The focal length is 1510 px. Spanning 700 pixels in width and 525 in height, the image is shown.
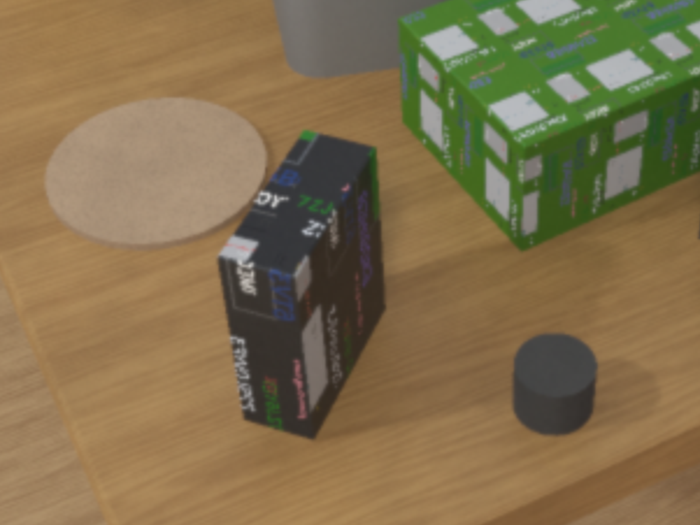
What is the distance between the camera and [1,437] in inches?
53.49

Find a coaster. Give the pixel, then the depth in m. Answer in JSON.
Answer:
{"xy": [156, 173], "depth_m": 0.675}

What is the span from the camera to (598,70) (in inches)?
24.44

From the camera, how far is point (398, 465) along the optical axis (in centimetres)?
56.1

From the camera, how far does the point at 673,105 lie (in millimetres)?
622

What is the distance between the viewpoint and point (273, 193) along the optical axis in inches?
21.11

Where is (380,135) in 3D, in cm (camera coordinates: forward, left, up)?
(69.1, -1.4, 5.8)

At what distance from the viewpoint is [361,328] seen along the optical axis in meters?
0.59

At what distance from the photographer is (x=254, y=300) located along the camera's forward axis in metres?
0.53

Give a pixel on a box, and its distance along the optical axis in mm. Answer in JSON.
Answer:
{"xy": [305, 282], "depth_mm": 518}

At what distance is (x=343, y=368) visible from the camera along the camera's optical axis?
581 mm
